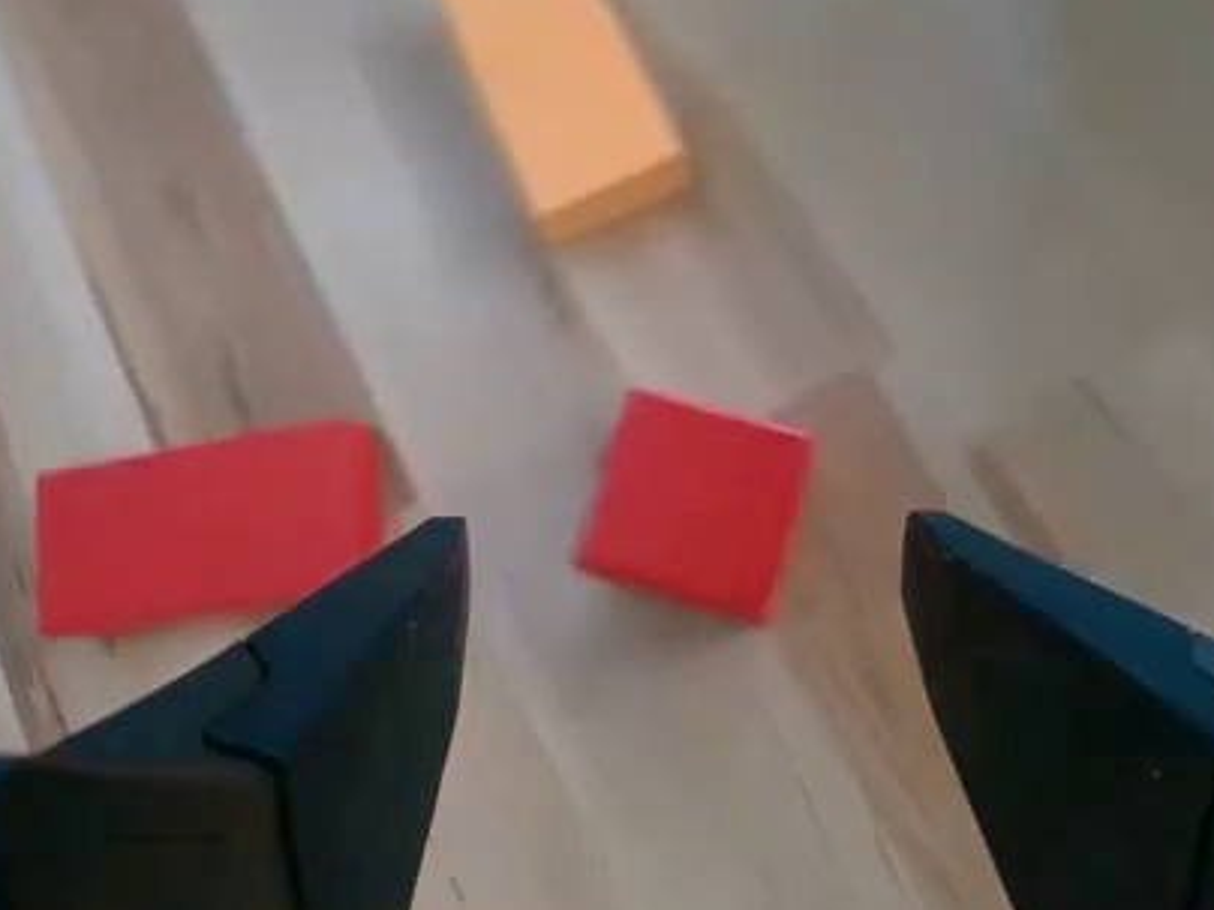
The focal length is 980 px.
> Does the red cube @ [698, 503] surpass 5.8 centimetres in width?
No
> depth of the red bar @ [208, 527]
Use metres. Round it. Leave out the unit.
0.17
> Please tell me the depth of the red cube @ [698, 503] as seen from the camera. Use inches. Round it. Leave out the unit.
6
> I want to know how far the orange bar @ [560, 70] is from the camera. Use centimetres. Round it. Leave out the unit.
18
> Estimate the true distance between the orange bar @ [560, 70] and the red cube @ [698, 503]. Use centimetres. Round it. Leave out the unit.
9
